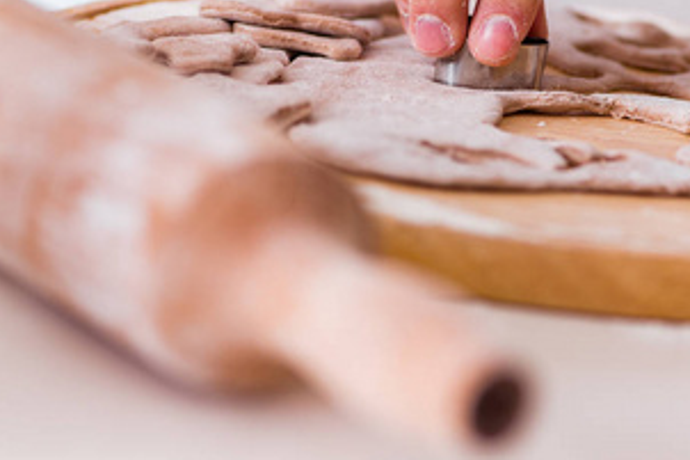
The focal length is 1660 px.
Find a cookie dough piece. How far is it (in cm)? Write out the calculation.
Location: (284, 19)
Endpoints: (202, 5), (371, 33)
Size in the image = √((371 − 202)² + (33 − 5)²) = 171 px
True size ≈ 6.1 cm
Distance = focal length × true size / size in the image = 1660 × 6.1 / 171 = 59.2 cm
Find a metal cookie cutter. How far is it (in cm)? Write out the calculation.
Location: (494, 74)
Endpoints: (432, 76), (544, 65)
Size in the image = √((544 − 432)² + (76 − 65)²) = 113 px
True size ≈ 3.8 cm
Distance = focal length × true size / size in the image = 1660 × 3.8 / 113 = 55.8 cm
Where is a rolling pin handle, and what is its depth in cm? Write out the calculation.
Location: (389, 344)
Endpoints: (268, 255), (515, 429)
Size in the image = √((515 − 268)² + (429 − 255)²) = 302 px
True size ≈ 6.3 cm
Distance = focal length × true size / size in the image = 1660 × 6.3 / 302 = 34.6 cm
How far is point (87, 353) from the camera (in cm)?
40.7
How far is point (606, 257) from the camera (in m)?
0.439
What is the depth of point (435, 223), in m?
0.444
